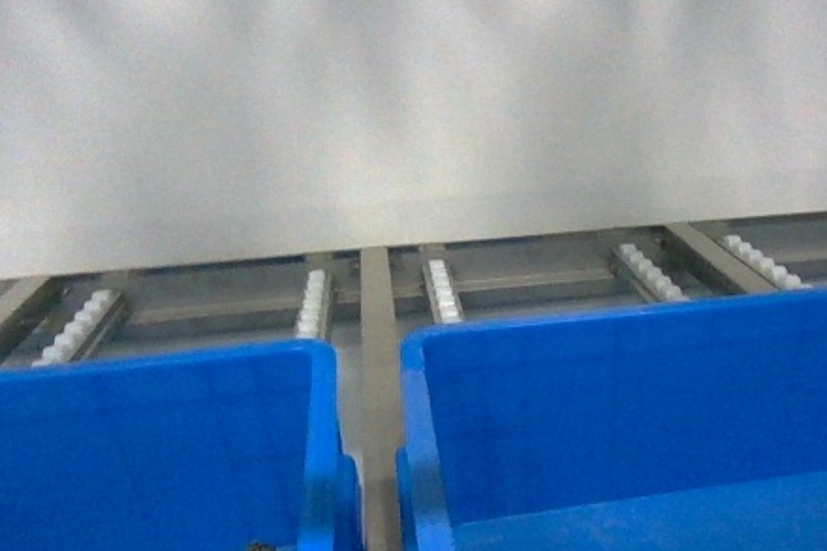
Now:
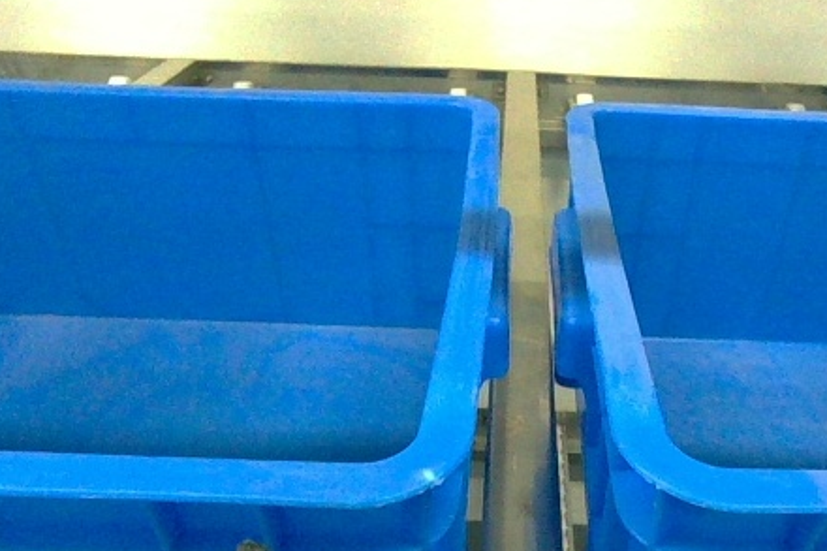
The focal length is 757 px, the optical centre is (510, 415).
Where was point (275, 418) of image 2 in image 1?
out of view
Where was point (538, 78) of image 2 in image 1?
[390, 251]
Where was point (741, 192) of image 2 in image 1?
[568, 382]
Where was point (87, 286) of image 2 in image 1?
out of view
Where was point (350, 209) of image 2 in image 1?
[210, 451]
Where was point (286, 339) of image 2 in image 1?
out of view
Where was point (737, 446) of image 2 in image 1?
out of view
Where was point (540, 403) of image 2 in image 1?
out of view
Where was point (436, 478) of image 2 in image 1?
out of view
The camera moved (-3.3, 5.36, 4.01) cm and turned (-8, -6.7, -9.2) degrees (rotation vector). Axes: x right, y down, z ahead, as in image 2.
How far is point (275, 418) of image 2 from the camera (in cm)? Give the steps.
Same point in image 1: out of view, so can't triangulate
Depth by eye ≈ 45.0 cm
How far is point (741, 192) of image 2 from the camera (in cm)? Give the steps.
Same point in image 1: (568, 382)
Lens distortion: small
Without the rotation = (568, 382) rotated by (8, 6.7, 9.2) degrees = (673, 291)
Parallax in y = 291 − 192 = 99 px
Pixels from centre = 291 − 415 = -124 px
Depth = (focal length × move down − pixels from centre × move ahead) / parallax = (757 × 5.36 − (-124) × 4.01) / 99 = (4057.52 − (-497.24)) / 99 = 4554.76 / 99 = 46.0 cm
